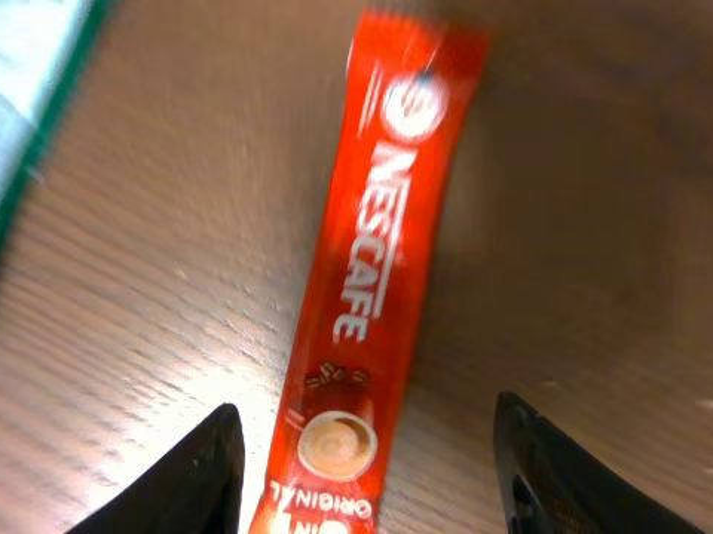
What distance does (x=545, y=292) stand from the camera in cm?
12.7

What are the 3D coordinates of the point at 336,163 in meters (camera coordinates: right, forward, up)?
(-0.005, 0.122, 0.026)

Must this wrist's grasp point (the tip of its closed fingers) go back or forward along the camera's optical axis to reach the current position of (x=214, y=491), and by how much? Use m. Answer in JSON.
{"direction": "back", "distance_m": 0.017}

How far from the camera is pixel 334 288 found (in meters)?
0.118

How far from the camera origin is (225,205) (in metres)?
0.126

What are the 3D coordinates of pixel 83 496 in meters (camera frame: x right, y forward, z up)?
(-0.072, 0.126, -0.060)

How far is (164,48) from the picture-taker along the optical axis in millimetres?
126

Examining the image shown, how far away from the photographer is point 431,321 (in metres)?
0.127

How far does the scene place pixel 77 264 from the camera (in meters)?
0.126

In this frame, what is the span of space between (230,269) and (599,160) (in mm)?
102

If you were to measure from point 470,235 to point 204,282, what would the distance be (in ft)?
0.233

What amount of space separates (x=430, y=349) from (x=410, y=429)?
0.022m

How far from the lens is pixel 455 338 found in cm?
12.7

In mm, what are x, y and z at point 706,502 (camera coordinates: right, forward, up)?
(93, 127, -63)

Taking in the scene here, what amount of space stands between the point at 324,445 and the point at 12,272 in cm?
9.2

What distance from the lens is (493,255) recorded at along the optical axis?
12.7 centimetres

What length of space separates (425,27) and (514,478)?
4.16 inches

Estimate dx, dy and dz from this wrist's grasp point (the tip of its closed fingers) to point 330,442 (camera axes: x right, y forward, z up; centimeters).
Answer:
(-0.6, 2.1, -0.8)

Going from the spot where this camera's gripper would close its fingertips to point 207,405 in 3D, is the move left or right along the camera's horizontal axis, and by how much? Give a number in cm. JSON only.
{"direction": "left", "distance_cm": 3.9}

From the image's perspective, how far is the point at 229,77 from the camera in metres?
0.126

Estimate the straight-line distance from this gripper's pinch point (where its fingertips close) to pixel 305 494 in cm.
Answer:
3.2
